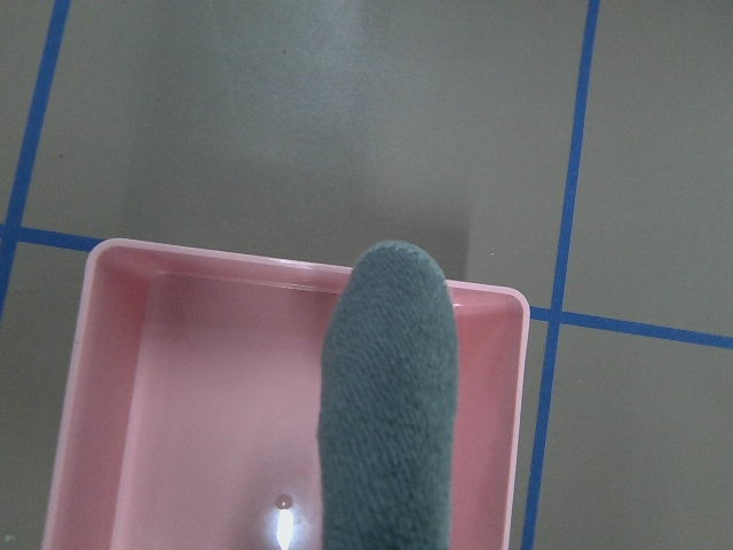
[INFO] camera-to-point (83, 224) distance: 36.7 cm.
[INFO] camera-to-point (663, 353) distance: 44.8 cm.
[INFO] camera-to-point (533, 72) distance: 43.8 cm.
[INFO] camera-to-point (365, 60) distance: 41.1 cm.
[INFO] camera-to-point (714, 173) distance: 46.6 cm.
